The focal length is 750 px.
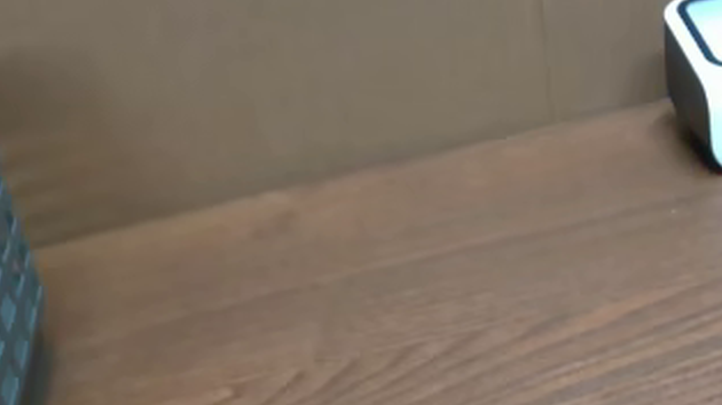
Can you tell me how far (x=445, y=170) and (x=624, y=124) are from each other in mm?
144

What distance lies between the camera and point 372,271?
18.77 inches

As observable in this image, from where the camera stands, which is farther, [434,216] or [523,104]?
[523,104]

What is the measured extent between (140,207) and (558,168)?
0.346 metres

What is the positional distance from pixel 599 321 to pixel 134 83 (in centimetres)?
40.5

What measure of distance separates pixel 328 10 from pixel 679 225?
30.2 cm

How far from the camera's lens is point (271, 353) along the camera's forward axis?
422 millimetres

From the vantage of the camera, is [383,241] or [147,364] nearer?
[147,364]

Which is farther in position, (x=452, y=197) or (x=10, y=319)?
(x=452, y=197)

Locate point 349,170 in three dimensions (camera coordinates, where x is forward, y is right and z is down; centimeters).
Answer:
(63.3, -0.9, -2.6)

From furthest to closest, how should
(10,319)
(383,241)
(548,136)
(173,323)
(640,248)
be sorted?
(548,136)
(383,241)
(173,323)
(640,248)
(10,319)

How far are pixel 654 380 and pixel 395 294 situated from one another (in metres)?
0.163

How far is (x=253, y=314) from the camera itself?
1.524ft

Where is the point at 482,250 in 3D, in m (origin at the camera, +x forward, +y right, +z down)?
(0.469, 0.077, 0.031)

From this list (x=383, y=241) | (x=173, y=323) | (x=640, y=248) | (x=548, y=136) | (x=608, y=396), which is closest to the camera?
(x=608, y=396)

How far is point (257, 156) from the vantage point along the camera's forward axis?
0.627m

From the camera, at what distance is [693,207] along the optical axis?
458 mm

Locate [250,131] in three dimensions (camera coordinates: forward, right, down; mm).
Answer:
(618, -90, -57)

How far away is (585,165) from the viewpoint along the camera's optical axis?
53.9 centimetres

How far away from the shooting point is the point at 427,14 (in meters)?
0.587

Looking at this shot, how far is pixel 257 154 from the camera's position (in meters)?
0.627

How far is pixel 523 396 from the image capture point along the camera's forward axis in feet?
1.130

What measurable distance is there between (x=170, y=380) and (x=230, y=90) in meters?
0.265
